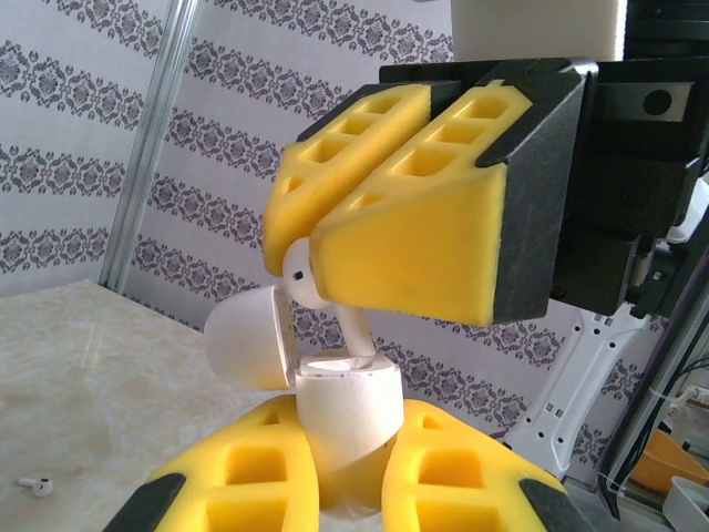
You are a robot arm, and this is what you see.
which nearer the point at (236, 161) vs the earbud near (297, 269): earbud near (297, 269)
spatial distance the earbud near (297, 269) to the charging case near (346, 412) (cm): 3
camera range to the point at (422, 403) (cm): 9
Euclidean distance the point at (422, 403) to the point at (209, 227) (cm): 84
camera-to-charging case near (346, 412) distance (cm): 7
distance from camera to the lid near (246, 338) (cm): 8
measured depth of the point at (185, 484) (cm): 6
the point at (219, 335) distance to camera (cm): 9
